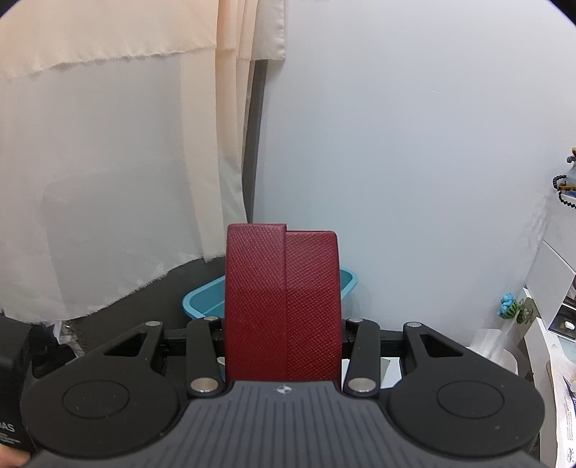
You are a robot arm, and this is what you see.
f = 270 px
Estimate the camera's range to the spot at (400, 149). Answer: Roughly 426 millimetres
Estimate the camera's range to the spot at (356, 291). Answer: Roughly 556 millimetres
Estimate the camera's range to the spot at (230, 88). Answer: Roughly 422 millimetres
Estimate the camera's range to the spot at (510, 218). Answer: Roughly 341 millimetres
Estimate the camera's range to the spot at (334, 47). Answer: Roughly 418 millimetres
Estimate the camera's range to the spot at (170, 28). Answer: Roughly 290 millimetres
